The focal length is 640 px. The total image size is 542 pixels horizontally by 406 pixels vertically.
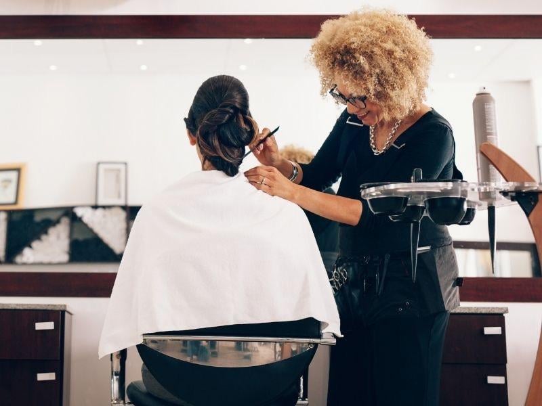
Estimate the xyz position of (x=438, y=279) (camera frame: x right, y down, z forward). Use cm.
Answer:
(43, 20, 165)

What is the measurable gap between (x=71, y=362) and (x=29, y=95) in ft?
4.11

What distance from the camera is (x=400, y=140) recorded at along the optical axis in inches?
69.5

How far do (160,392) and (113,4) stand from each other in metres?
2.11

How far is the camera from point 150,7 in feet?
10.1

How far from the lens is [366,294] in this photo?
1690 millimetres

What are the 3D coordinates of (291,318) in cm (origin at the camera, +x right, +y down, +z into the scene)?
(5, 27, 151)

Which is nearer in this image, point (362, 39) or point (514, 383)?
point (362, 39)

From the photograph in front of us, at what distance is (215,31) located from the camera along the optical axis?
3.06m

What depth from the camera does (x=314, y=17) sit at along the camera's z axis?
10.1 ft

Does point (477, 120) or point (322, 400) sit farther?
point (322, 400)

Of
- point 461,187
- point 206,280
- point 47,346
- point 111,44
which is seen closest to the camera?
point 461,187

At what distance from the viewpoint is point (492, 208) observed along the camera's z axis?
131 cm

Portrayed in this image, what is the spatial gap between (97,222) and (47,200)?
9.9 inches

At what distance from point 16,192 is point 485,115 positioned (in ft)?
7.25

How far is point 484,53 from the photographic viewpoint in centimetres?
312

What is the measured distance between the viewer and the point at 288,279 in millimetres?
1558

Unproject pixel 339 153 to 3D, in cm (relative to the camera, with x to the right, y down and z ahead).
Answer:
(22, -16, 201)

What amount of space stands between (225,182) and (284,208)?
165mm

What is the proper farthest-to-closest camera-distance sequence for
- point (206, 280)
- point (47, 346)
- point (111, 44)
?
1. point (111, 44)
2. point (47, 346)
3. point (206, 280)

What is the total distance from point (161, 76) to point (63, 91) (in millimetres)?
466

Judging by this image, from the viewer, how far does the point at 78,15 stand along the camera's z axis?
3055 mm

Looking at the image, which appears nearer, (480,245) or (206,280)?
(206,280)
